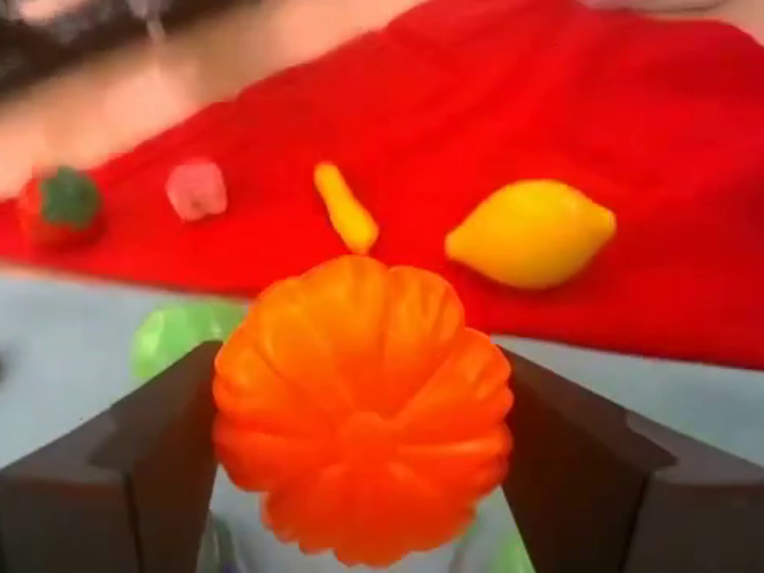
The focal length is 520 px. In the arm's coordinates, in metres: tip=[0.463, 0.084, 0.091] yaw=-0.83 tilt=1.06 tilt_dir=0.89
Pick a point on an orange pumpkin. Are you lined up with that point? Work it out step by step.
Orange pumpkin: at (358, 405)
Spot straight below the gripper: (363, 374)
Gap right in the image ≈ 0.003 m
Gap up in the image ≈ -0.018 m
Image right, in the arm's axes = (cos(yaw), sin(yaw)) = (cos(-0.83), sin(-0.83)) = (0.675, -0.738)
Image up, in the arm's axes = (-sin(yaw), cos(yaw)) = (0.738, 0.675)
Move = gap right × image right + gap up × image up = 0.003 × (0.675, -0.738) + (-0.018) × (0.738, 0.675) = (-0.011, -0.014) m
New position = tip + move = (0.463, 0.084) + (-0.011, -0.014) = (0.452, 0.070) m
Distance to move = √((-0.011)² + (-0.014)²) = 0.018 m
Lined up (within 0.02 m)? 0.018 < 0.02, so yes
